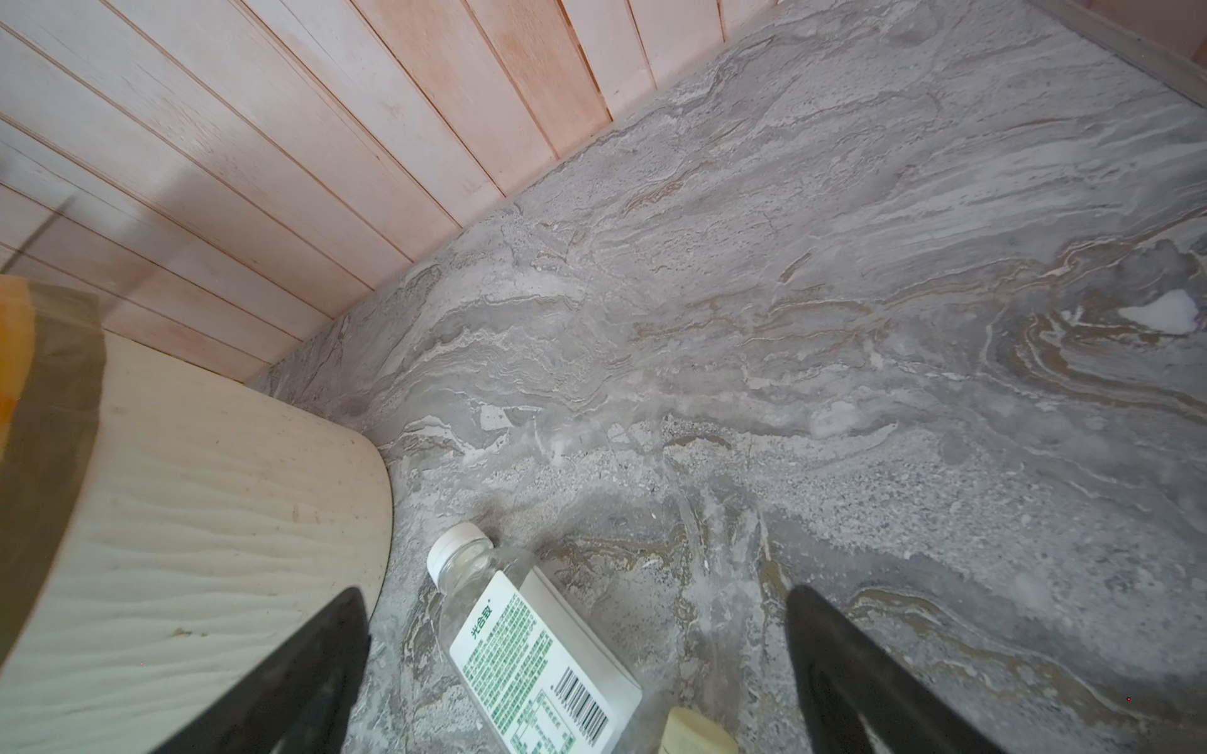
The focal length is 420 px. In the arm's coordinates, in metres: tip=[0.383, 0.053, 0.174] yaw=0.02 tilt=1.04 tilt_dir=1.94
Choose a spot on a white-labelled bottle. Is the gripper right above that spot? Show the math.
White-labelled bottle: pixel (529, 658)
Where the gripper would land: (722, 604)
Offset right in the image ≈ -0.091 m
Offset up in the image ≈ -0.022 m
Image right, in the arm's axes = (cos(yaw), sin(yaw)) = (cos(0.02), sin(0.02)) = (1.000, 0.020)
Image up, in the arm's axes = (-sin(yaw), cos(yaw)) = (-0.020, 1.000)
Move = offset right × image right + offset up × image up = -0.091 × (1.000, 0.020) + (-0.022) × (-0.020, 1.000) = (-0.091, -0.024) m
New position = tip + move = (0.383, 0.053) + (-0.091, -0.024) = (0.292, 0.029) m
Distance to move = √((-0.091)² + (-0.024)²) = 0.094 m
Lined up (within 0.02 m)? 0.094 ≥ 0.02, so no
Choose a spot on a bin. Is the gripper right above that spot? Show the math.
Bin: pixel (196, 523)
Where the gripper would land: (722, 604)
Offset right in the image ≈ -0.242 m
Offset up in the image ≈ 0.040 m
Image right, in the arm's axes = (cos(yaw), sin(yaw)) = (cos(0.02), sin(0.02)) = (1.000, 0.020)
Image up, in the arm's axes = (-sin(yaw), cos(yaw)) = (-0.020, 1.000)
Move = offset right × image right + offset up × image up = -0.242 × (1.000, 0.020) + 0.040 × (-0.020, 1.000) = (-0.243, 0.035) m
New position = tip + move = (0.383, 0.053) + (-0.243, 0.035) = (0.140, 0.088) m
Distance to move = √((-0.243)² + 0.035²) = 0.246 m
Lined up (within 0.02 m)? 0.246 ≥ 0.02, so no
